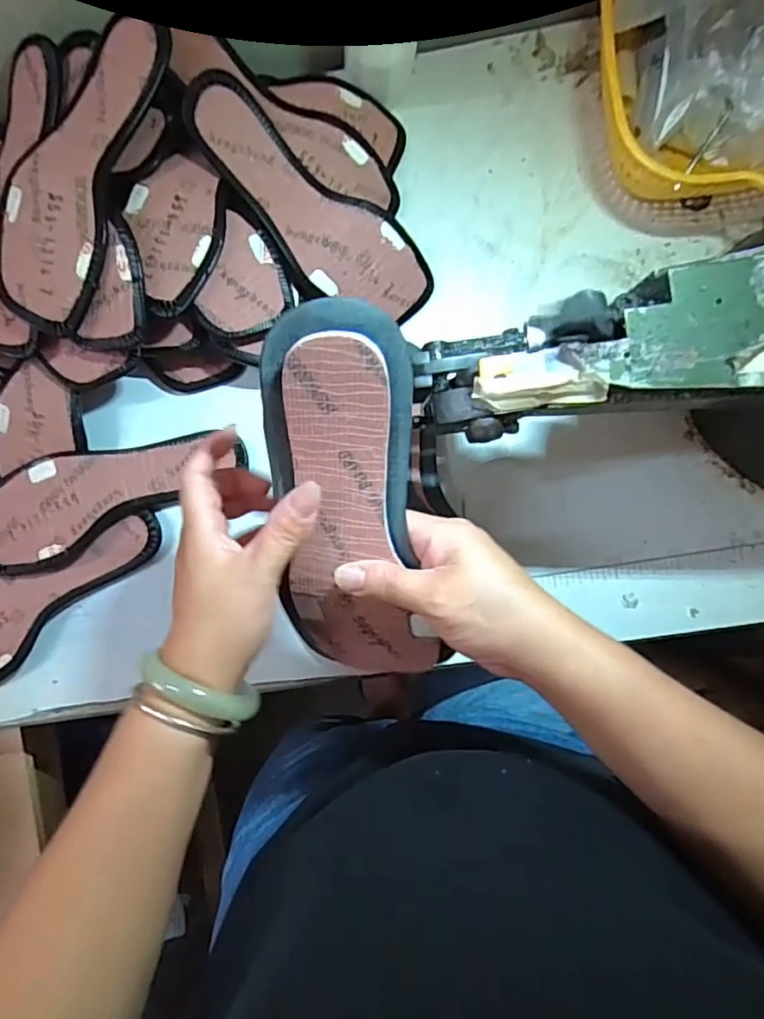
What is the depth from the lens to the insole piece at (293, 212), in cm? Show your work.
Edge pixels: (183, 101), (419, 310)
Physical size across the view ≈ 24.4 cm
Size in pixels = √((419 − 183)² + (310 − 101)²) = 315 px
Focal length ≈ 580 px
Depth = focal length × physical size ÷ size in pixels = 580 × 24.4 ÷ 315 = 44.9 cm
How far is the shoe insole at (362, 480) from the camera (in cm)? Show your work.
Edge pixels: (323, 298), (369, 673)
Physical size across the view ≈ 21.2 cm
Size in pixels = √((369 − 323)² + (673 − 298)²) = 378 px
Depth = focal length × physical size ÷ size in pixels = 580 × 21.2 ÷ 378 = 32.5 cm
